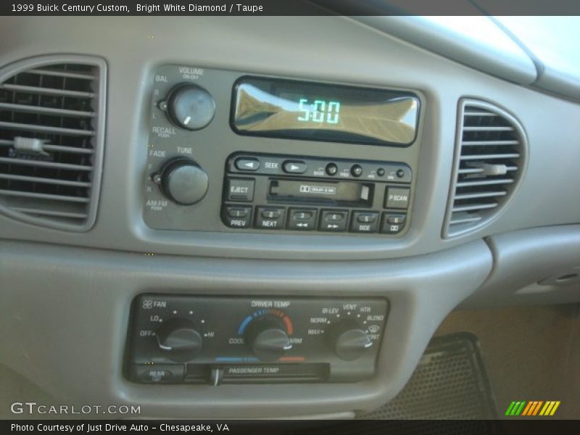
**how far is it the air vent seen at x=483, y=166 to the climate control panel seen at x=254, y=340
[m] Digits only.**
0.208

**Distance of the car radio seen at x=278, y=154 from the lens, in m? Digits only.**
0.674

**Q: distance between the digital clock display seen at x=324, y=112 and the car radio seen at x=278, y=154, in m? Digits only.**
0.042

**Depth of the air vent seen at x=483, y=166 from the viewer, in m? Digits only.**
0.733

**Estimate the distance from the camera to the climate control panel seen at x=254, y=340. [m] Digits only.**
0.714

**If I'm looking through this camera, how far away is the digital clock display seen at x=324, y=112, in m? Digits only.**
0.676

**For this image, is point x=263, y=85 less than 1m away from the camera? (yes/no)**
yes

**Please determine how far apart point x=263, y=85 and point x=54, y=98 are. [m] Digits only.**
0.133

